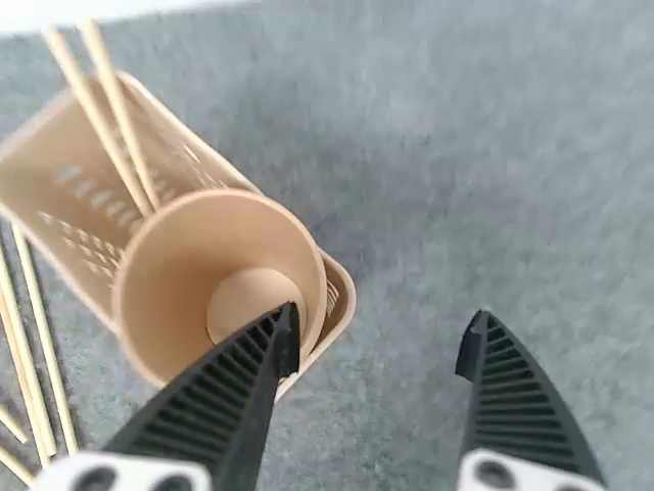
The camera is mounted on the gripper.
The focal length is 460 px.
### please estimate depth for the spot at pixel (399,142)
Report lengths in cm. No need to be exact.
I'd estimate 36 cm.

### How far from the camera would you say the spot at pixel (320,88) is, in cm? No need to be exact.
About 37 cm.

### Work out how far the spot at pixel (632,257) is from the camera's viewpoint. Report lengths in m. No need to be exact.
0.35 m, roughly.

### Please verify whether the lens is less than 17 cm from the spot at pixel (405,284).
Nope

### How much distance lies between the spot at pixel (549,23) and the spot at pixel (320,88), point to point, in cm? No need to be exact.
Best guess: 20 cm.

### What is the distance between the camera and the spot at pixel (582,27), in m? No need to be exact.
Estimated at 0.39 m.

